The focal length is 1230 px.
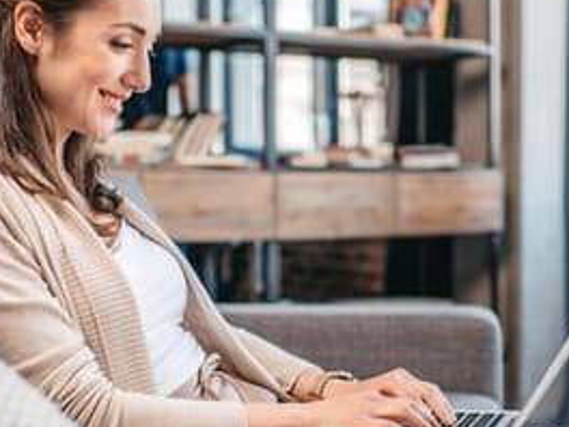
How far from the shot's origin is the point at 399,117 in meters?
4.13

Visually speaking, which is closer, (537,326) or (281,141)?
(537,326)

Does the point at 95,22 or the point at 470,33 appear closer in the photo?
the point at 95,22

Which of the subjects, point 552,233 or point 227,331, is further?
point 552,233

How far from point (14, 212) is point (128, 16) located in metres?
0.31

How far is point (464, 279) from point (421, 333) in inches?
70.8

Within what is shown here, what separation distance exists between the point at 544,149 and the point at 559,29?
380mm

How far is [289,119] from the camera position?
5434 millimetres

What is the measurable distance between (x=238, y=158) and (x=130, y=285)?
1.92 meters

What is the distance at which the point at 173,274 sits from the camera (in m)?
1.68

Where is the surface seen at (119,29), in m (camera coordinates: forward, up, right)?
(1.57, 0.23, -0.20)

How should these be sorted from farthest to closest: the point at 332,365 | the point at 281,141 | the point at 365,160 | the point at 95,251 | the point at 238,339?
the point at 281,141 > the point at 365,160 > the point at 332,365 > the point at 238,339 > the point at 95,251

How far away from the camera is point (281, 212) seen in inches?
132

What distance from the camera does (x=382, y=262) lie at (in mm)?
4463

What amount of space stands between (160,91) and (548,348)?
5.03 ft

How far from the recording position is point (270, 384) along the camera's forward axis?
5.57 feet

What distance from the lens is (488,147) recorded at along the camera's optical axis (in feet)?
12.2

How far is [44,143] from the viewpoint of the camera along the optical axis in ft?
5.08

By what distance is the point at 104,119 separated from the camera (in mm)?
1615

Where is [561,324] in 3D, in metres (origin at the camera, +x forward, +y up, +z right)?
(3.77, -0.34, 0.86)

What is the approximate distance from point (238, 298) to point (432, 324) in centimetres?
251

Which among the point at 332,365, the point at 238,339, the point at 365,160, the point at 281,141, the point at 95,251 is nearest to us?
the point at 95,251

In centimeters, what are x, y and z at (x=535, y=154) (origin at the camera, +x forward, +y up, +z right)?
(376, 18, 77)
